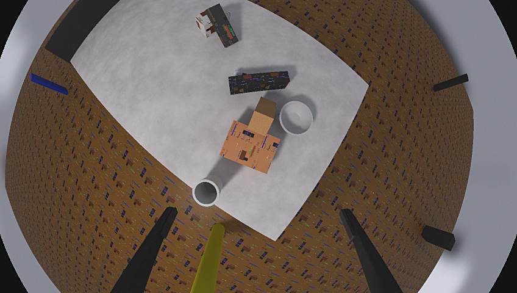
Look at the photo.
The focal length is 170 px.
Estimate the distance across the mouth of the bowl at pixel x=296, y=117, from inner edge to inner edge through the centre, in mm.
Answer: 82 mm
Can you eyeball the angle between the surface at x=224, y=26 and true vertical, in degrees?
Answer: 49°
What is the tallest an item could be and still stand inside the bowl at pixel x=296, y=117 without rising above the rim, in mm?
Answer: 33 mm
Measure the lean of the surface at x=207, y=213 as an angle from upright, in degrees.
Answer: 90°
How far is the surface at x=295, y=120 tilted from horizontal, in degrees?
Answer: 0°
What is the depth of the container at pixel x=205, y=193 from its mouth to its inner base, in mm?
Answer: 93 mm
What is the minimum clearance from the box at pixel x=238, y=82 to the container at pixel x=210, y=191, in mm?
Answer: 214 mm
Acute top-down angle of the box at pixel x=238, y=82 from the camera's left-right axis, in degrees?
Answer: 9°
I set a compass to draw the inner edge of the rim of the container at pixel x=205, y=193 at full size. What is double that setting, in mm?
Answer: 48 mm
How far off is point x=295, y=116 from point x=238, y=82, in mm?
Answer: 175 mm
